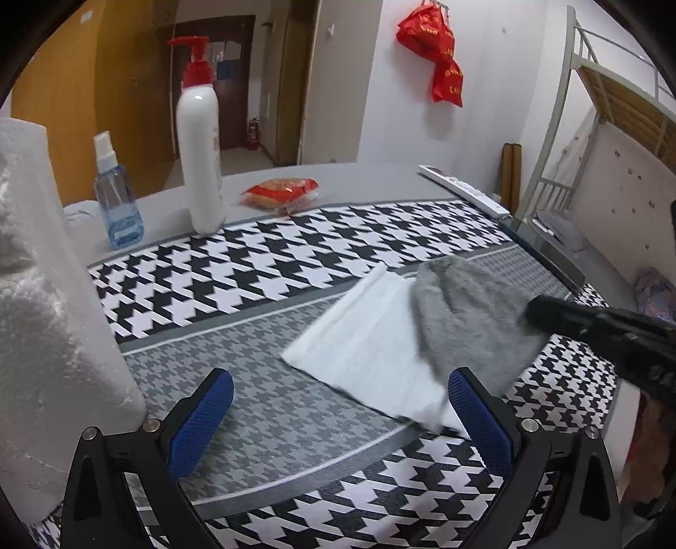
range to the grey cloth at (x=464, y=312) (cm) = 14.9
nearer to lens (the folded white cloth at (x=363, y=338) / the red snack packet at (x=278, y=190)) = folded white cloth
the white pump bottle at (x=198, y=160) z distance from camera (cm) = 17.8
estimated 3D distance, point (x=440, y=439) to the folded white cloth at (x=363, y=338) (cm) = 8.1
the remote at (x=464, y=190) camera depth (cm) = 38.1
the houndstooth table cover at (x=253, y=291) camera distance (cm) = 18.8
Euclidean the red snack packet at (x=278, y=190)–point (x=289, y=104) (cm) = 253.4
